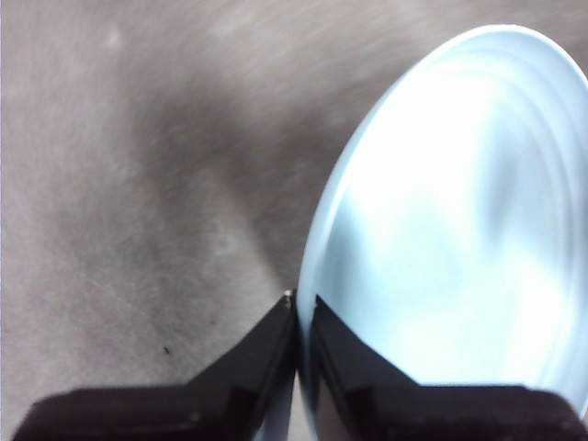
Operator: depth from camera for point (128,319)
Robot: 24.3 centimeters
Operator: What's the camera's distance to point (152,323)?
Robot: 24.3 centimeters
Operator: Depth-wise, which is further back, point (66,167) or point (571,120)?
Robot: point (66,167)
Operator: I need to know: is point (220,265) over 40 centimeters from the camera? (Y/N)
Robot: N
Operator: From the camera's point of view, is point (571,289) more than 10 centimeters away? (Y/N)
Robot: Y
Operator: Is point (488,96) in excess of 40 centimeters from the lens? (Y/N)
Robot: N
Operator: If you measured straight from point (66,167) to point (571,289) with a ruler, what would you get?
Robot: 29.5 centimeters
